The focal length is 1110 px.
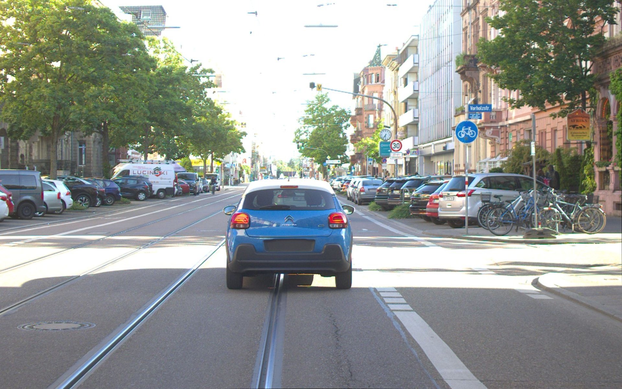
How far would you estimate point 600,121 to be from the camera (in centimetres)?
3852

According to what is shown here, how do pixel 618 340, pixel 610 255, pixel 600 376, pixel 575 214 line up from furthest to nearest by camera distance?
pixel 575 214 → pixel 610 255 → pixel 618 340 → pixel 600 376

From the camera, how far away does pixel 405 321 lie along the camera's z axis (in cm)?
1180

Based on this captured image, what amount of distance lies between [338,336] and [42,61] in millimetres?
37865

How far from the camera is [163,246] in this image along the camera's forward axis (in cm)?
2391

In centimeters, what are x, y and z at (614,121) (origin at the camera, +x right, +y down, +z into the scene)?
(1054, -236, 3826)

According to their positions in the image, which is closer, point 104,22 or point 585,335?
point 585,335

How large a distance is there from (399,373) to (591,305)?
5.81 meters

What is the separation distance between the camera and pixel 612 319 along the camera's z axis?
40.4 ft

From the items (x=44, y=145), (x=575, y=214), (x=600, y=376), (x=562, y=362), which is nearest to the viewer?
(x=600, y=376)

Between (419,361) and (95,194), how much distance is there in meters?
43.9

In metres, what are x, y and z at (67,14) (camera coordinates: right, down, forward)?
(-10.01, -7.22, 45.93)

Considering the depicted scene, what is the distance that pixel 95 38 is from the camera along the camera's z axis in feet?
157

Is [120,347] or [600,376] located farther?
[120,347]

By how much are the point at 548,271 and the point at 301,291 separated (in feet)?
18.2

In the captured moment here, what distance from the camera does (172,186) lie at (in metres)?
77.1

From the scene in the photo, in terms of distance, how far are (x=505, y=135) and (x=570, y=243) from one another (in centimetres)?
4111

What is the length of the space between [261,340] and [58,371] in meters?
2.23

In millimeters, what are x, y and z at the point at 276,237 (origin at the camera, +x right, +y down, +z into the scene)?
(-406, 587, 14106)

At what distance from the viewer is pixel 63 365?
900cm

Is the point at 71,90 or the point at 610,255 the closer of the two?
the point at 610,255

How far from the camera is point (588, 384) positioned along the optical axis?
8387 millimetres

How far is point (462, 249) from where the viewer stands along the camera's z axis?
2309 cm
